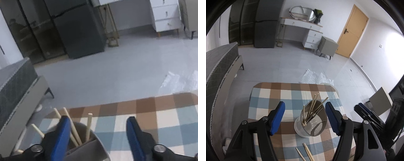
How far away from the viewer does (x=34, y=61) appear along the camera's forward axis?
2192mm

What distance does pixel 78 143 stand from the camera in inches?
9.72

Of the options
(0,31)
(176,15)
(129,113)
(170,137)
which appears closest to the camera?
(170,137)

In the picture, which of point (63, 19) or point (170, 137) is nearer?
point (170, 137)

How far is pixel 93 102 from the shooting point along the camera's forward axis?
111.0 cm

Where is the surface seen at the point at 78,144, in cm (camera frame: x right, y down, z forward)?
(-3.7, 11.6, 24.6)

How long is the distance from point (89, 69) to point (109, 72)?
0.927 ft

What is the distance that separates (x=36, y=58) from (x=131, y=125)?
2316 millimetres

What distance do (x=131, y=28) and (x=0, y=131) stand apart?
2098mm

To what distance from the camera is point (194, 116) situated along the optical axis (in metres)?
0.34

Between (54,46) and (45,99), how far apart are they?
92.8 cm

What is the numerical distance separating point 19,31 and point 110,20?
1363 millimetres

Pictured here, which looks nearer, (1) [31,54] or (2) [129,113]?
(2) [129,113]

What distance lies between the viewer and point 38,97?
1101mm

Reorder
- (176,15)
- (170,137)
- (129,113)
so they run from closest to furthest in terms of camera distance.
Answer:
(170,137)
(129,113)
(176,15)

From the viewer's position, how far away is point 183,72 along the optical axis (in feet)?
3.40

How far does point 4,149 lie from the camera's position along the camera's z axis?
695 millimetres

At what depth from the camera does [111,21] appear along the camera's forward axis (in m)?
2.00

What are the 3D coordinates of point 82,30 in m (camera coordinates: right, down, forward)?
(-0.193, -0.603, 1.696)

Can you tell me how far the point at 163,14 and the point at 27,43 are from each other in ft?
6.30

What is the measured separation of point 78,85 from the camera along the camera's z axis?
4.515 ft

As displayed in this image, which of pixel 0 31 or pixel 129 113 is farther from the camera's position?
pixel 0 31

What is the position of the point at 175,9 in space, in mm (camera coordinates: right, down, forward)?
(906, -836, 1427)
